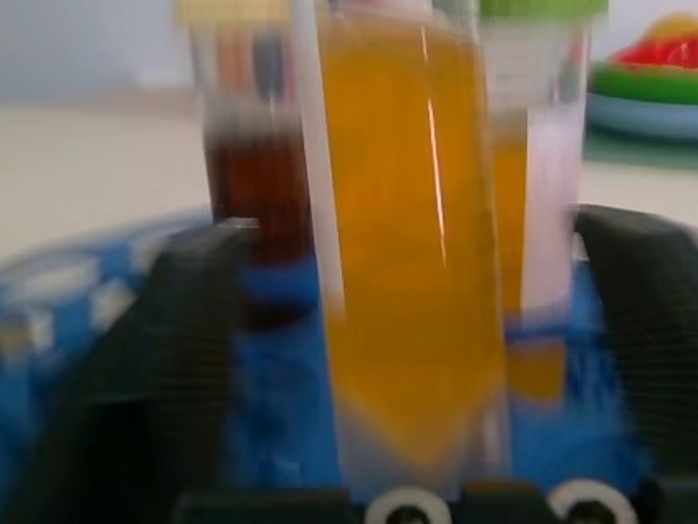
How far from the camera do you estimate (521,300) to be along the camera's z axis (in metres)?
0.148

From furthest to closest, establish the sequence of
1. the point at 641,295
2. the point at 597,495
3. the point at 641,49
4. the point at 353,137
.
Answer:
the point at 641,49
the point at 353,137
the point at 641,295
the point at 597,495

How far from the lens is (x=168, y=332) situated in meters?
0.072

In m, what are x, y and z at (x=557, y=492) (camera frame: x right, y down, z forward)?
(0.018, 0.019, 0.055)

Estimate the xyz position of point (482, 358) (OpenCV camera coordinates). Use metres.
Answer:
(0.021, 0.015, 0.103)

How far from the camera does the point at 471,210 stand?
103 millimetres

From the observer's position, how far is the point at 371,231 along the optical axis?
9.9 cm

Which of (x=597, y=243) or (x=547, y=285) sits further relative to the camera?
(x=547, y=285)

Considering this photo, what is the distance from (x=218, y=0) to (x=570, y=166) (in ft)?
0.294

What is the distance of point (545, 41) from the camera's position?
4.93 inches

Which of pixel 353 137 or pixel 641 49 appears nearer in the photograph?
pixel 353 137

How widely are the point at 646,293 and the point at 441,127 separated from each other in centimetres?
4.0

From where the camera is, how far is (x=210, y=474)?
7.1 cm

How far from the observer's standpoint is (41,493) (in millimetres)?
61

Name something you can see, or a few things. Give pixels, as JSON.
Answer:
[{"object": "yellow-orange tube", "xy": [410, 244]}]

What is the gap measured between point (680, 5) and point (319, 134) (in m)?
0.550

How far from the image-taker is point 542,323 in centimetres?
14.7

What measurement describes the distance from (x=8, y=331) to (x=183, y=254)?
0.088 meters
